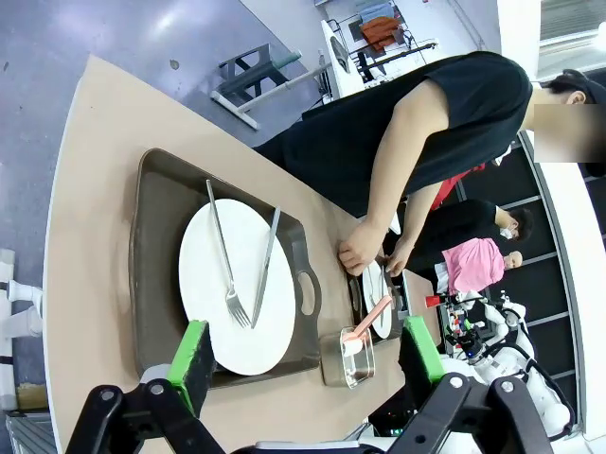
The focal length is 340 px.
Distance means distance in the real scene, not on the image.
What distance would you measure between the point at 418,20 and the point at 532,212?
293.1 cm

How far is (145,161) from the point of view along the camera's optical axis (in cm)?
37.4

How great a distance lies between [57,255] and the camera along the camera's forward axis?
273 mm

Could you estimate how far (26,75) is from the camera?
3.107 feet

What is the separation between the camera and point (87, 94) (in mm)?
337

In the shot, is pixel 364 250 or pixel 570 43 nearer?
pixel 364 250

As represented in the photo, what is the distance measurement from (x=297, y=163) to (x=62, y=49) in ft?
4.135

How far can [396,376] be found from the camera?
42.12 inches

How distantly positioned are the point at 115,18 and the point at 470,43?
4.116 metres

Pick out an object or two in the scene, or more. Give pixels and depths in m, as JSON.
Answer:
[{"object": "table", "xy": [86, 237], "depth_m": 0.308}, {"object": "plate", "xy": [204, 285], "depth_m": 0.422}]

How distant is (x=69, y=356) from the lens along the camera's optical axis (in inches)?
10.04

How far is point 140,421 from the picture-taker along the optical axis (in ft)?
0.283

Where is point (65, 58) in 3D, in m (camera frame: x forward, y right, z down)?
(1.130, -1.053, -0.777)

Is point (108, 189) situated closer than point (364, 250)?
Yes

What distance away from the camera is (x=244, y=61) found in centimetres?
247.5

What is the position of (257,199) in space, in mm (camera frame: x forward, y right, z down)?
(557, -74, -54)

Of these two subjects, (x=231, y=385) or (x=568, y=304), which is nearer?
(x=231, y=385)
